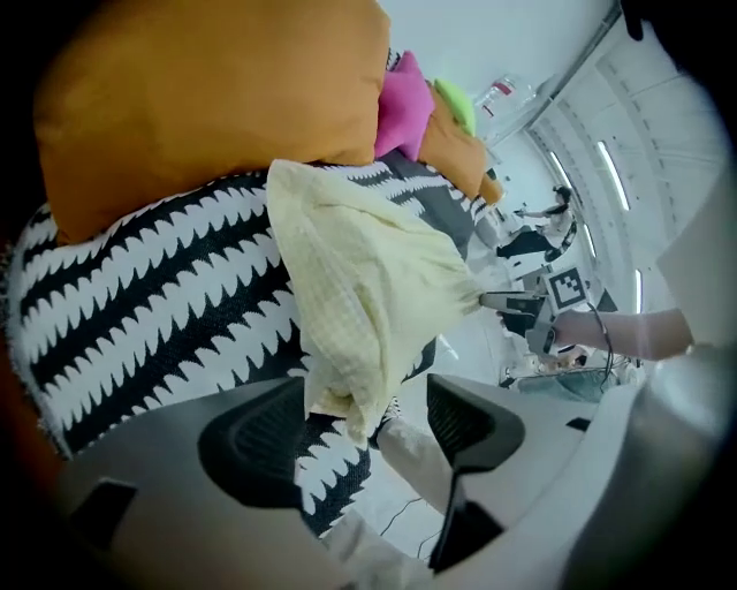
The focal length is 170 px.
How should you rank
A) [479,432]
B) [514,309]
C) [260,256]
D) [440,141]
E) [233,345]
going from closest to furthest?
[479,432]
[233,345]
[260,256]
[514,309]
[440,141]

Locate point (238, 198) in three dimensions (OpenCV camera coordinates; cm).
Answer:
(-15.3, -11.0, 16.3)

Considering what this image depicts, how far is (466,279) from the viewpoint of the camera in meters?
0.308

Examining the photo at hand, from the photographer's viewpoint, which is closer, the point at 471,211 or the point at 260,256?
the point at 260,256

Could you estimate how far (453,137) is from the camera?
0.557 m

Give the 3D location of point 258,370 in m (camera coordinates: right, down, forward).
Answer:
(-0.101, 0.072, 0.136)

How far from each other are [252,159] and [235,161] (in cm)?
2.2

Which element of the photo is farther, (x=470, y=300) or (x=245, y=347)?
(x=470, y=300)

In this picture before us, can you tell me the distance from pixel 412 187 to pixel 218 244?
501mm

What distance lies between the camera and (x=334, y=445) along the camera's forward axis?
0.476 ft

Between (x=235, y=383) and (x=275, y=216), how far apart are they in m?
0.149

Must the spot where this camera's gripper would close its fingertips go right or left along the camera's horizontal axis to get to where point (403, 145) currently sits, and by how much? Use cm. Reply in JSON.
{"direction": "right", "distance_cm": 10.8}

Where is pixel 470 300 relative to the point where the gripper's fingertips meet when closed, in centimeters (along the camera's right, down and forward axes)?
(18.5, -3.8, 19.3)

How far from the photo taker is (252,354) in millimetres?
138

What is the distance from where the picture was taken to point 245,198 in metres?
0.169

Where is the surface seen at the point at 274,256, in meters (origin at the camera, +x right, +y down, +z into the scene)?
(-0.102, -0.039, 0.174)

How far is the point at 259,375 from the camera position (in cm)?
13.5

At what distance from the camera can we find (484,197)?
92.4 cm

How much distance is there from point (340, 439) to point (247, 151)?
343 millimetres

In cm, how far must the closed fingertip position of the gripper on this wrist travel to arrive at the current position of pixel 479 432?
7.1

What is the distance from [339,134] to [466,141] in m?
0.775

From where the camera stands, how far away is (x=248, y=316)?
14.4 centimetres

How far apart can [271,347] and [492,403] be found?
17.0 centimetres

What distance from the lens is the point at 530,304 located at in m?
0.227

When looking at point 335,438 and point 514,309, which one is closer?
point 335,438

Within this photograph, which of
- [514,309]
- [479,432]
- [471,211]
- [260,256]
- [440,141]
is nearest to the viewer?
[479,432]

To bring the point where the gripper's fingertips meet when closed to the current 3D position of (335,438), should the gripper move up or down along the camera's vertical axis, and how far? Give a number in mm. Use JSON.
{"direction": "down", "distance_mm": 99}
